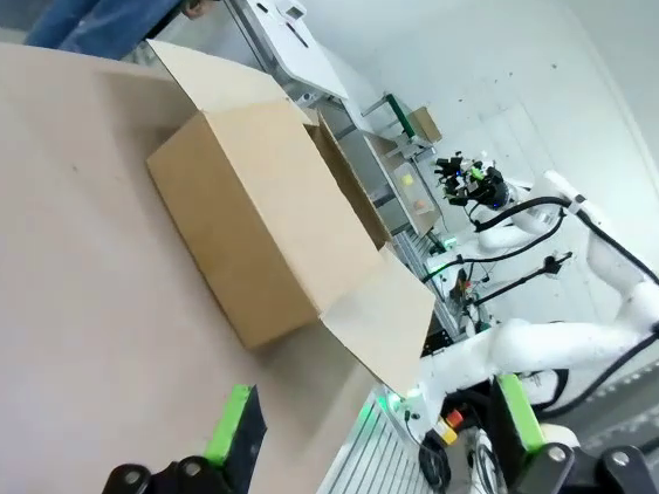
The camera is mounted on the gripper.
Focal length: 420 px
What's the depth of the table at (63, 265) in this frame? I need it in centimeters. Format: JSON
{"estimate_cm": 31.1}
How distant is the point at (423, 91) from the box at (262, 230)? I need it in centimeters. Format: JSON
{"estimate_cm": 306.4}
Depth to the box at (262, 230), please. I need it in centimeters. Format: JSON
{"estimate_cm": 42.2}
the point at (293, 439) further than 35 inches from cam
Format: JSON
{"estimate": false}
